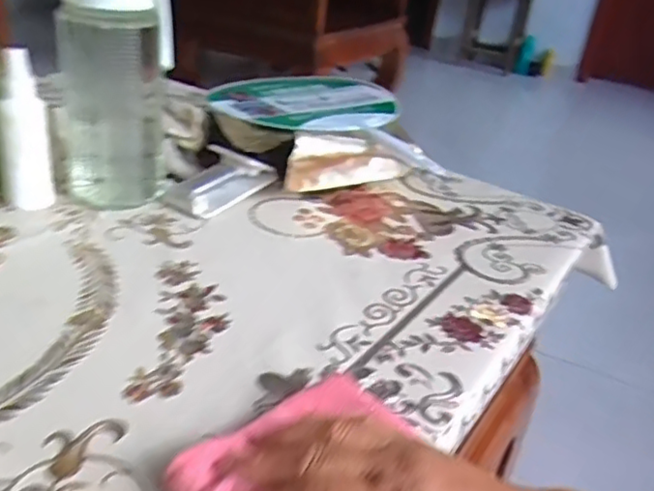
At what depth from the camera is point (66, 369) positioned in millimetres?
407

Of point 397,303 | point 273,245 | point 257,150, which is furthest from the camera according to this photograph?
point 257,150

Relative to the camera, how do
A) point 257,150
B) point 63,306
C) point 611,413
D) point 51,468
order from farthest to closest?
point 611,413 → point 257,150 → point 63,306 → point 51,468

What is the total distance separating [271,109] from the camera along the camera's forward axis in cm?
71.2

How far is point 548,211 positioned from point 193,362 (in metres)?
0.467

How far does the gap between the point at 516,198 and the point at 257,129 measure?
0.304 m

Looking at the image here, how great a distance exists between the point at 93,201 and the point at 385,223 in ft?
0.923

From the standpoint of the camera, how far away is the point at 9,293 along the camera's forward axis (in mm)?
469

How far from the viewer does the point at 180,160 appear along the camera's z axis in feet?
2.184

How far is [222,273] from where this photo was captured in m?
0.526

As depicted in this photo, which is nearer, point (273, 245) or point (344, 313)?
point (344, 313)

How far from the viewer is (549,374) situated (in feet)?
4.119

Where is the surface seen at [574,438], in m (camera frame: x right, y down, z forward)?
(0.467, 0.364, 1.222)

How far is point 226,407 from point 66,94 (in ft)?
1.081

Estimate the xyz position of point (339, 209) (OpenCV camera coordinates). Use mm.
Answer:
(12, -37, 660)

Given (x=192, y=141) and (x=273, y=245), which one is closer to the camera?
(x=273, y=245)

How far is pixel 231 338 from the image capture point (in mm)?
456

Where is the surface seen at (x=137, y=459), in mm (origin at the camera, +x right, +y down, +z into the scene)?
(-103, 117, 354)

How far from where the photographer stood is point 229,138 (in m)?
0.650

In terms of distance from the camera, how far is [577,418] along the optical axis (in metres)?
1.232

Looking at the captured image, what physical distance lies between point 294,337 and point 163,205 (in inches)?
8.92

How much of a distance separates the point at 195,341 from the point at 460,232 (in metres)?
0.320

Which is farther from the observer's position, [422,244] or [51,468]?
[422,244]
